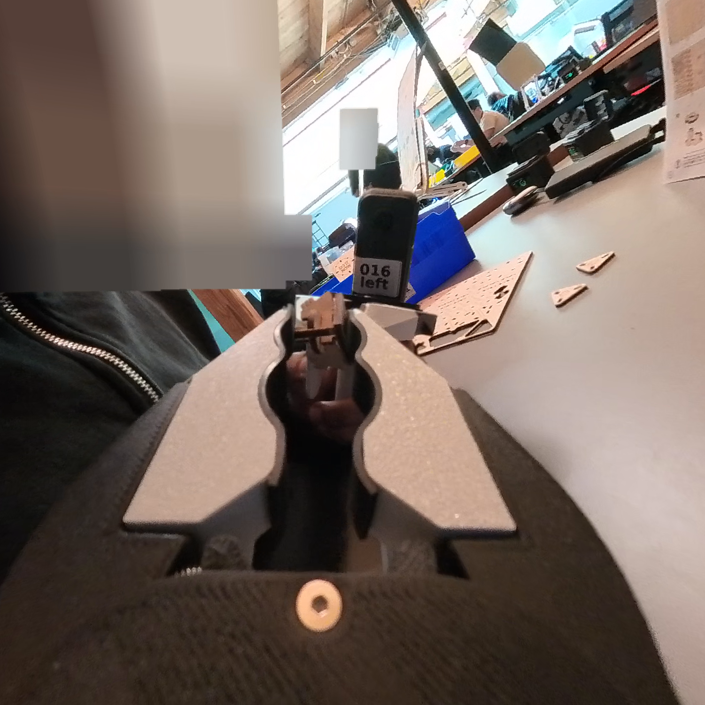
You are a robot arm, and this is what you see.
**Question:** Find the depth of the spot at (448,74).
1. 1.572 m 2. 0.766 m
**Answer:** 1. 1.572 m

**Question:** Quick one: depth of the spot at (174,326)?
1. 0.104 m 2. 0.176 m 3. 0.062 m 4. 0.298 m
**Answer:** 4. 0.298 m

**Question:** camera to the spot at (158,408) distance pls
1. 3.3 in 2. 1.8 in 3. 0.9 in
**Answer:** 1. 3.3 in

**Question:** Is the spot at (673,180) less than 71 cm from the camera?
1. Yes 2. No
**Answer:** 1. Yes

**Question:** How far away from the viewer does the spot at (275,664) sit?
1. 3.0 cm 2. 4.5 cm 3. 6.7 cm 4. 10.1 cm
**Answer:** 2. 4.5 cm

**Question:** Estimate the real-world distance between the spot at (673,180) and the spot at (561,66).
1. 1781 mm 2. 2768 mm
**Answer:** 2. 2768 mm

